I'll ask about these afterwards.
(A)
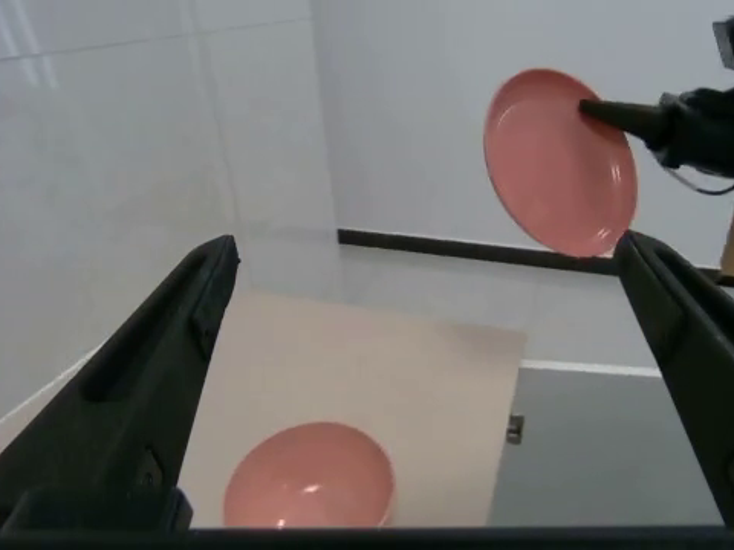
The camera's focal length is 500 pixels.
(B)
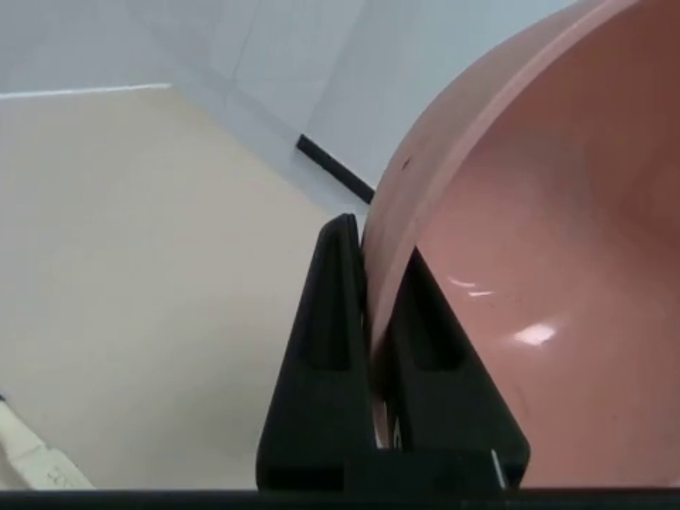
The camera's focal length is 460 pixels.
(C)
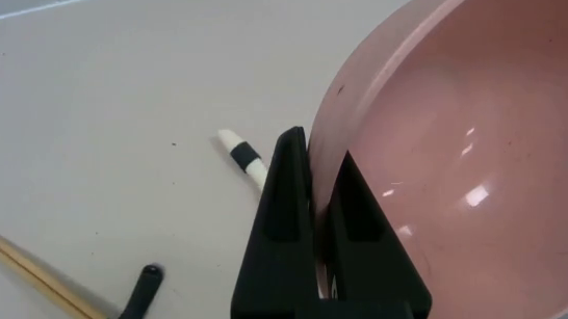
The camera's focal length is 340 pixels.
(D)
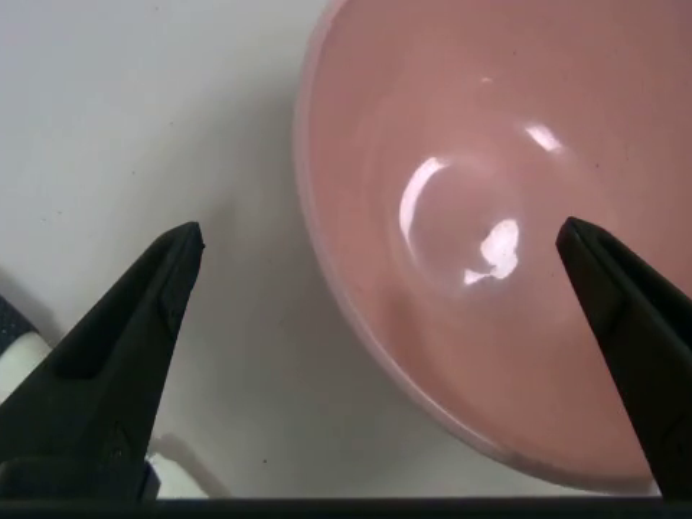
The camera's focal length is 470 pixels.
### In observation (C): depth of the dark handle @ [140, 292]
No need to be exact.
28 cm

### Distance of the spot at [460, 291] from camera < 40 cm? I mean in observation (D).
Yes

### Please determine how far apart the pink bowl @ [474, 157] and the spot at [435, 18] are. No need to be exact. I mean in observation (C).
10 cm

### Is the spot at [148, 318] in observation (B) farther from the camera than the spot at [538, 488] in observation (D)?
Yes

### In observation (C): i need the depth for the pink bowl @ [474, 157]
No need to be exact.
16 cm

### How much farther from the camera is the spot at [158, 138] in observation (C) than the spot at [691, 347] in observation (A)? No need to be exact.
29 cm

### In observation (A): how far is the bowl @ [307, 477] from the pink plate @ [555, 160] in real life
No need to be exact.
39 cm

